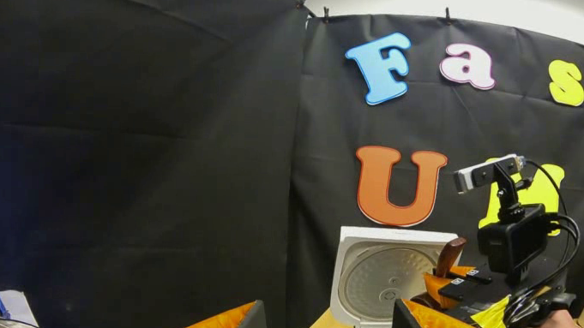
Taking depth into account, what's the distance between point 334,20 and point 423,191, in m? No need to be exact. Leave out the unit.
1.00
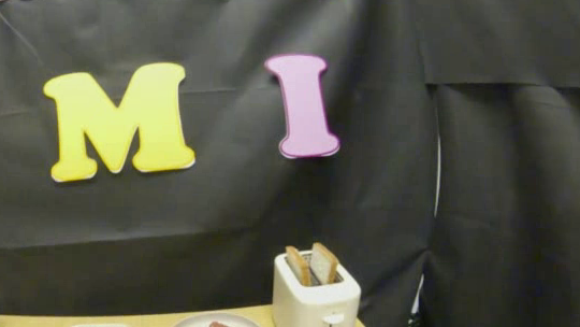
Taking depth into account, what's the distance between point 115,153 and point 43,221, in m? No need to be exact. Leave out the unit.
0.27
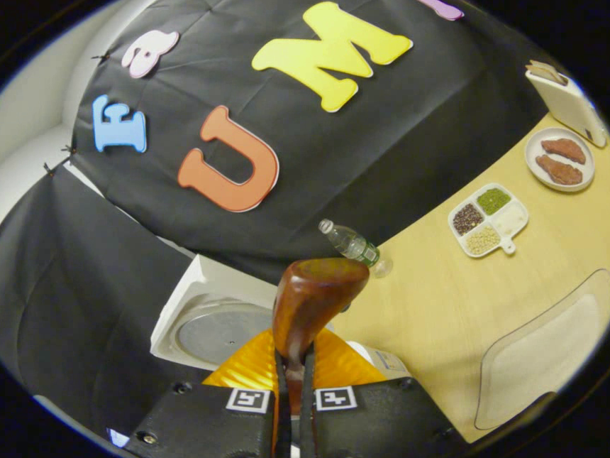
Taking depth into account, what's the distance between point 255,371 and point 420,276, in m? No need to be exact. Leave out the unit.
0.47
